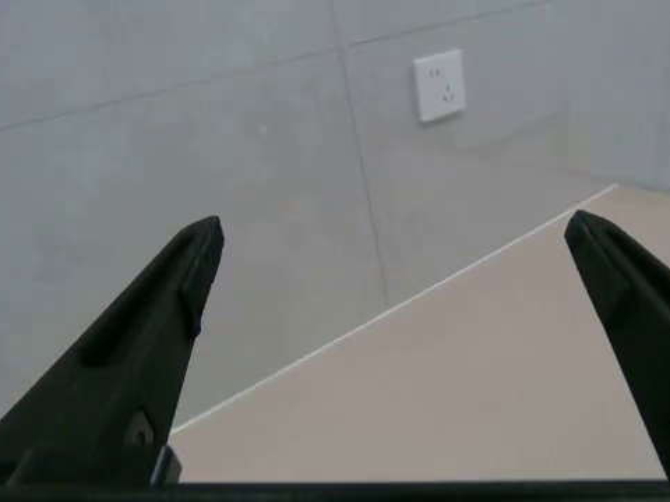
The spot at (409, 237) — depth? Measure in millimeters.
625 mm

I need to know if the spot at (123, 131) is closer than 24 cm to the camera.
no

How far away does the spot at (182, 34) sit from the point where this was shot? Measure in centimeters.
41.6 cm

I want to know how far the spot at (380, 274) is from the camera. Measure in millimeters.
623 mm

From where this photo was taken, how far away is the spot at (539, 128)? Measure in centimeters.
65.9 cm

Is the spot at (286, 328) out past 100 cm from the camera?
no

